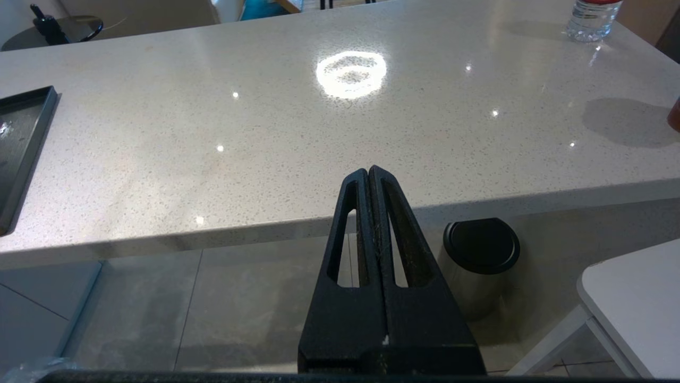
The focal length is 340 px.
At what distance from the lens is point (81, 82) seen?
0.675 metres

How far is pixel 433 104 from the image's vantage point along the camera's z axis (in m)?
0.512

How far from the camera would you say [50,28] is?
58.37 inches

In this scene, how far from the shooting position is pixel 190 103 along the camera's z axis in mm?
583

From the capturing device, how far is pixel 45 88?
0.629 meters

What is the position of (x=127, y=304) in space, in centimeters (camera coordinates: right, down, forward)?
(-79.6, 40.6, 124.8)

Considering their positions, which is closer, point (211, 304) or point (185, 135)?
point (185, 135)

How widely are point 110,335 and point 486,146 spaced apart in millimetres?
1360

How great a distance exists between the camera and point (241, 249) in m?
1.358

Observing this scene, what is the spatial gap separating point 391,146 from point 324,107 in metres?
0.138

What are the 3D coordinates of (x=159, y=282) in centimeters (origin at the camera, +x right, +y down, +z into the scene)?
(-70.0, 33.7, 129.6)

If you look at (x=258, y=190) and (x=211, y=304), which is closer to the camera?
(x=258, y=190)

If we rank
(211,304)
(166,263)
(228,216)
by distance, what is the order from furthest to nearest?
1. (166,263)
2. (211,304)
3. (228,216)

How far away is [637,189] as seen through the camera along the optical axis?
0.391m

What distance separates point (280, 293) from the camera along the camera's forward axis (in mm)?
1227

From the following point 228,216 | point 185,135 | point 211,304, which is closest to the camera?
point 228,216

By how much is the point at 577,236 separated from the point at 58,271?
4.921 feet

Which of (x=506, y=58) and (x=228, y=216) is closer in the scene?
(x=228, y=216)

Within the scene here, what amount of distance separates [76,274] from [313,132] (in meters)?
1.171

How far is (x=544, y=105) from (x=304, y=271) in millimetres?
992

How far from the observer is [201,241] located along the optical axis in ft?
1.349

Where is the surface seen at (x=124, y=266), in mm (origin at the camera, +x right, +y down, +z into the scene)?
(-873, 289, 1353)

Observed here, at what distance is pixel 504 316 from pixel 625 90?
0.831m
